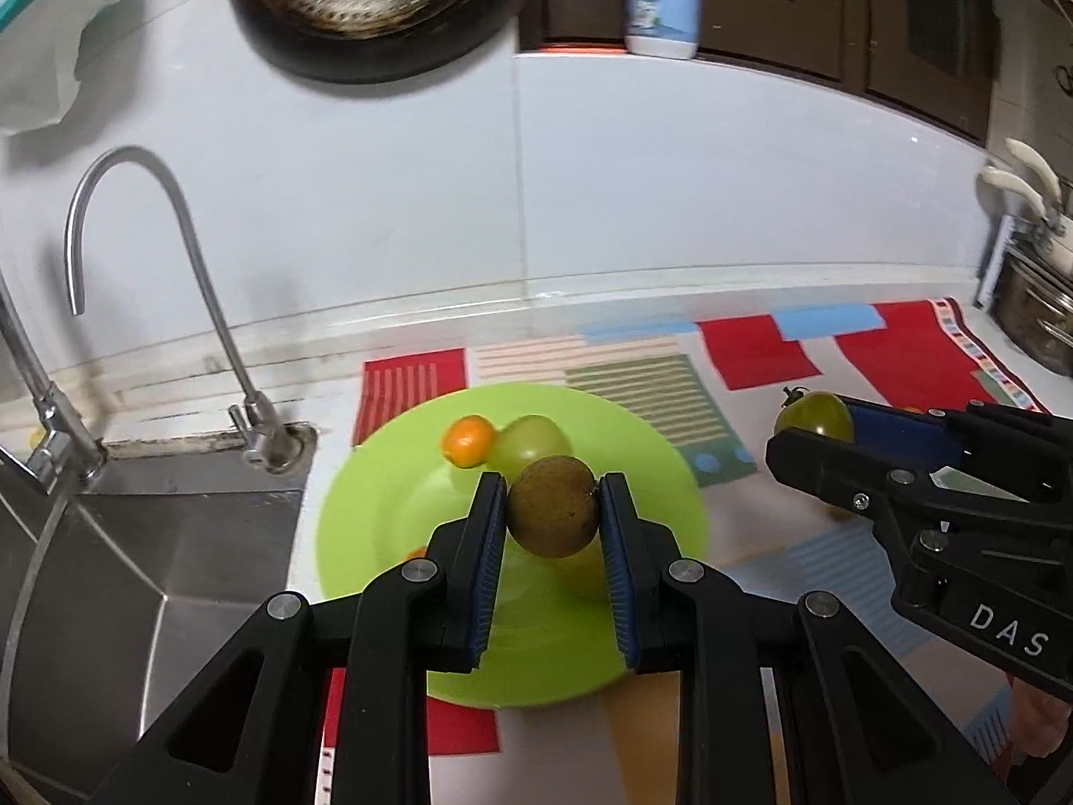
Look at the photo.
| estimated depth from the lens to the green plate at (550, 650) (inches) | 7.2 |
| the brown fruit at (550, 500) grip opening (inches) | 0.9 |
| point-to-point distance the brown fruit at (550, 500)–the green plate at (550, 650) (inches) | 4.8 |
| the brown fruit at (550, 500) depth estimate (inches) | 4.3 |
